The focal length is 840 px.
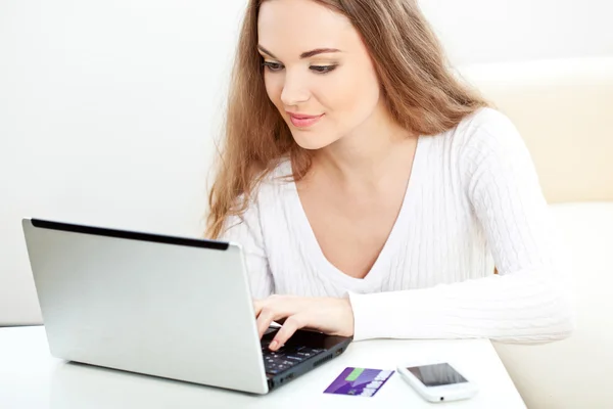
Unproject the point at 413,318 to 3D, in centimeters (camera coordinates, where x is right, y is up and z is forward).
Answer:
(16, -17, 124)

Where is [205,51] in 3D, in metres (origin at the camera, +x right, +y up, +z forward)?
(-0.31, 0.48, 2.63)

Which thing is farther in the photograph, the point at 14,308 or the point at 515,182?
the point at 14,308

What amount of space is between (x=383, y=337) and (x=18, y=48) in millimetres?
1869

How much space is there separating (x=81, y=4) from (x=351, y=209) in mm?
1392

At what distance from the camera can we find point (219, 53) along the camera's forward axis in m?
2.62

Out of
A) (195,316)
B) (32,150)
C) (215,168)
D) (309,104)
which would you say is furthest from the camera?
(32,150)

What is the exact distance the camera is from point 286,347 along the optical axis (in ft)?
3.84

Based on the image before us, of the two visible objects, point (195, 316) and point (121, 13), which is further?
point (121, 13)

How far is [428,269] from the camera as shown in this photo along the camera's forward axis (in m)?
1.62

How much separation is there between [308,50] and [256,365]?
0.60 metres

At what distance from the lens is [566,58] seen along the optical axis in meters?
2.46

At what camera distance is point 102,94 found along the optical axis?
104 inches

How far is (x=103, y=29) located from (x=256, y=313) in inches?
64.9

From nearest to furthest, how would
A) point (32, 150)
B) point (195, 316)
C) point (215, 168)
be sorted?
point (195, 316) < point (215, 168) < point (32, 150)

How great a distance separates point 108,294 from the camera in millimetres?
1086

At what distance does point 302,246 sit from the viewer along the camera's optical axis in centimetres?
166

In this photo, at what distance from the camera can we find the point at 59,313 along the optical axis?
1162 mm

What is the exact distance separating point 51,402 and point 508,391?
0.58 meters

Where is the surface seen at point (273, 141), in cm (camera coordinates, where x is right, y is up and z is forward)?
(-7, 13, 171)

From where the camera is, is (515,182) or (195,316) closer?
(195,316)

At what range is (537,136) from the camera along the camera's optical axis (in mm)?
2383

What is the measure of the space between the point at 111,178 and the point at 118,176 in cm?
2
